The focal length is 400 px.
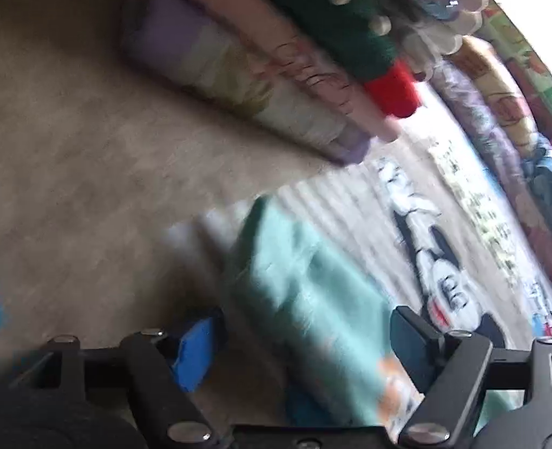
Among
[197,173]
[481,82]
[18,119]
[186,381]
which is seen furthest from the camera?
[481,82]

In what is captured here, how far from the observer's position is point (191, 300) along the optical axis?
0.503ft

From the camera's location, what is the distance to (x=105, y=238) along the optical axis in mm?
141

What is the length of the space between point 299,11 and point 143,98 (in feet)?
0.325

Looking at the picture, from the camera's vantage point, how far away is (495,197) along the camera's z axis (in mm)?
812

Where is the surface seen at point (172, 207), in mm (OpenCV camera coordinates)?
(-45, -7, 173)

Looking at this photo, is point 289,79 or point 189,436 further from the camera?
point 289,79

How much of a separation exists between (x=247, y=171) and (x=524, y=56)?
5.079 ft

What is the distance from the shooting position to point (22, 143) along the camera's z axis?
13.3 centimetres

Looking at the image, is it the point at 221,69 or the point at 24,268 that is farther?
the point at 221,69

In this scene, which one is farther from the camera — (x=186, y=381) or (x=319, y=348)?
(x=319, y=348)

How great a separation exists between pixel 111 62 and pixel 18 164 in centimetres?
9.2

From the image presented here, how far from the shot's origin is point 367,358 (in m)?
0.165

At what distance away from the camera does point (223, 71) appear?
0.216 meters

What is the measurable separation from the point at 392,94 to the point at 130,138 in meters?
0.178

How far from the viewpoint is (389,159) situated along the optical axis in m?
0.420

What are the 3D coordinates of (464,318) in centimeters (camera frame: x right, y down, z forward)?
(16.8, 8.5, 32.6)

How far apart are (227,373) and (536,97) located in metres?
1.626

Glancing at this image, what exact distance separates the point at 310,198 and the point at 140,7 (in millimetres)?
167

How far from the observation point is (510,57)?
128.5 centimetres

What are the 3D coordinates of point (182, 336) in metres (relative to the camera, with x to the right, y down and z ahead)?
(-0.026, 0.031, 0.107)

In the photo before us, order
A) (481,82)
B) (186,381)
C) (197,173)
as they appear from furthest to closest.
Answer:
(481,82), (197,173), (186,381)

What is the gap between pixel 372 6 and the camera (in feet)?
0.711
